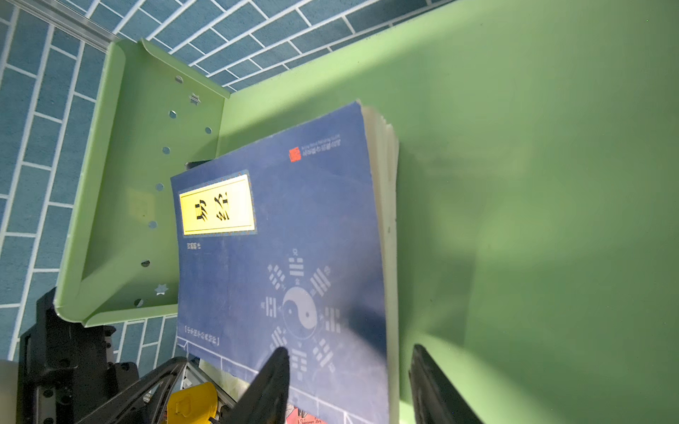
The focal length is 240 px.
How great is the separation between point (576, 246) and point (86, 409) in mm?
322

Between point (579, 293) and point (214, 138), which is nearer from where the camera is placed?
point (579, 293)

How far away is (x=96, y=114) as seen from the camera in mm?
165

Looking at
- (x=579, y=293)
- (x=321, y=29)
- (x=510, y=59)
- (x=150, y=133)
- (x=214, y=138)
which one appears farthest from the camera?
(x=321, y=29)

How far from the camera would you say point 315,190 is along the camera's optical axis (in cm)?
10.5

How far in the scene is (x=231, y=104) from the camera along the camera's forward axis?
23.4 centimetres

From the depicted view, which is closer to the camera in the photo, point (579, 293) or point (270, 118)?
point (579, 293)

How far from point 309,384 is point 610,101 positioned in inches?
6.19

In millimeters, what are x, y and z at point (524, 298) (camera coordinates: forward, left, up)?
(93, -70, -28)

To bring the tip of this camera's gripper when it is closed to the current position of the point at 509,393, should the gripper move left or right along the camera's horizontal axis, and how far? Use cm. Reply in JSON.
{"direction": "right", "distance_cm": 6.4}

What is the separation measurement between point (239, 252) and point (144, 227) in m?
0.113

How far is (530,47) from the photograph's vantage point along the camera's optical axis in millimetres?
103

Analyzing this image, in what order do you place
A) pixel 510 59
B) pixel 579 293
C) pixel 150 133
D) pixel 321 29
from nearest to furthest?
pixel 579 293 → pixel 510 59 → pixel 150 133 → pixel 321 29

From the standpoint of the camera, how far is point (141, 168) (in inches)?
7.50

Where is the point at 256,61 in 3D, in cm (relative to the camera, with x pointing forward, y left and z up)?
(51.9, 19.1, 32.5)

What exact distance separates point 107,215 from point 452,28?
0.251 m

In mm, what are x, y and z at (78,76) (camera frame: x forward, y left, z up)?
(501, 556, 284)

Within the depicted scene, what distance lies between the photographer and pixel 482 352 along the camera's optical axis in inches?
3.86

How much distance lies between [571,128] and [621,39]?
0.032m

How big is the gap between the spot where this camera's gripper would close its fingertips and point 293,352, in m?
0.030

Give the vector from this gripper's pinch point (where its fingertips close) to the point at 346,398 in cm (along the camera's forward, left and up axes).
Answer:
(0.2, -0.2, -1.6)

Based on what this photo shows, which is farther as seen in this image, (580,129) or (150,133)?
(150,133)

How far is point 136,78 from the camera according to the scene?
183 millimetres

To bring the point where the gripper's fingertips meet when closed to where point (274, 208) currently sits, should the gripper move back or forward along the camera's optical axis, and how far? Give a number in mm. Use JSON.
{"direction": "forward", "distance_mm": 29}

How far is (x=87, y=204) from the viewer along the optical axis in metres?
0.163

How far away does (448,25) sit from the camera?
0.406 feet

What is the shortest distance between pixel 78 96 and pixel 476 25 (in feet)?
2.461
